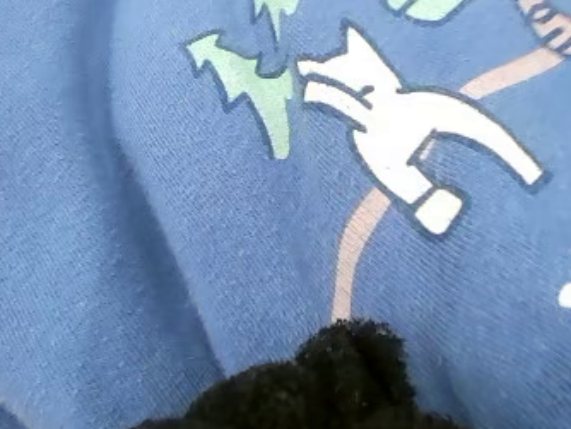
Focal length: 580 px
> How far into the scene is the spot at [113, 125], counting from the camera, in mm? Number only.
157
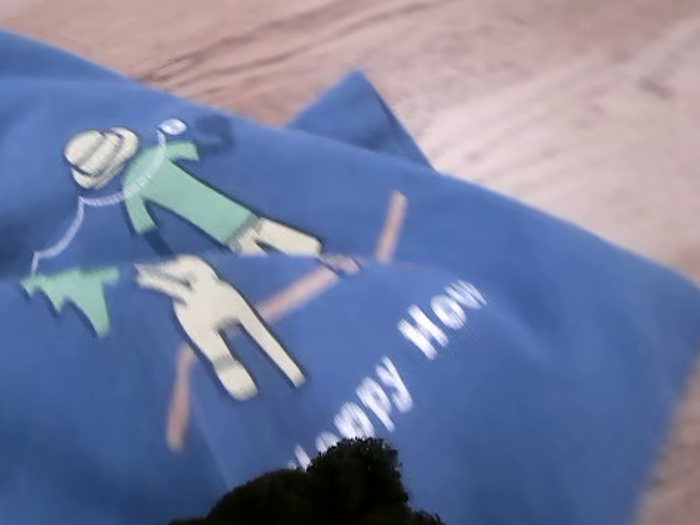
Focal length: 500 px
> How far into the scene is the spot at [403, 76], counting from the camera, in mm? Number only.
209
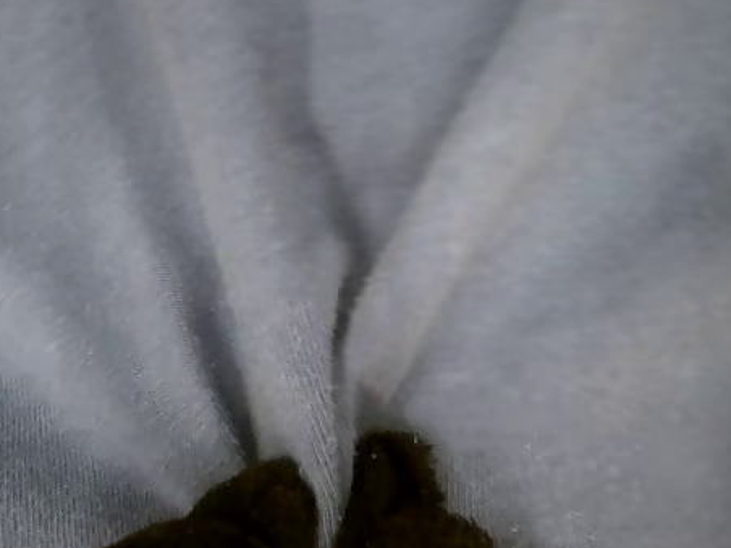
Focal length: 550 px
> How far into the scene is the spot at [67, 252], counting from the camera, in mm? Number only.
89
